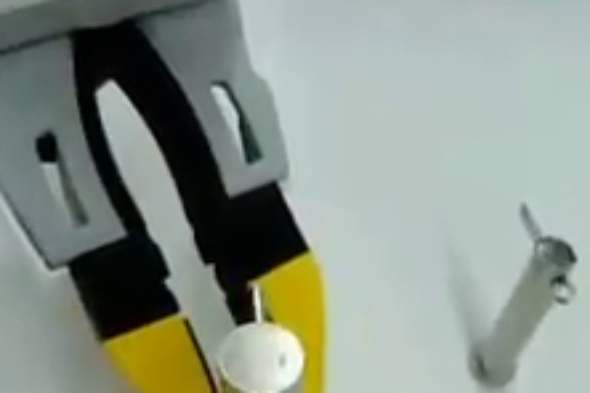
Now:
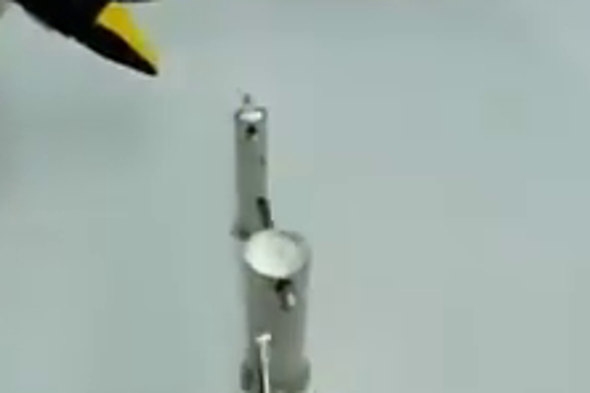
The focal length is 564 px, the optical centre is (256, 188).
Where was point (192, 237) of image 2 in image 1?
[417, 381]
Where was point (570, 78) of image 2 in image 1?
out of view
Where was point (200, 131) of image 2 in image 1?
[382, 197]
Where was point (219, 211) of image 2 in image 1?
[441, 336]
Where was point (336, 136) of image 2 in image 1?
[545, 213]
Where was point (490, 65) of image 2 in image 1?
out of view
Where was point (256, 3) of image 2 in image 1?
out of view
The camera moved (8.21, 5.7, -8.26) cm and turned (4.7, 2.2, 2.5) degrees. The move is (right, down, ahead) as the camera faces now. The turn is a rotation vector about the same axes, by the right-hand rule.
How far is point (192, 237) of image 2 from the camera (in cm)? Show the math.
Match in image 1: (417, 381)
Lens distortion: too large to triangulate
Depth by eye ≈ 26.2 cm
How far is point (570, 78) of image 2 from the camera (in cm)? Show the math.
Match in image 1: out of view, so can't triangulate
Depth by eye ≈ 40.6 cm
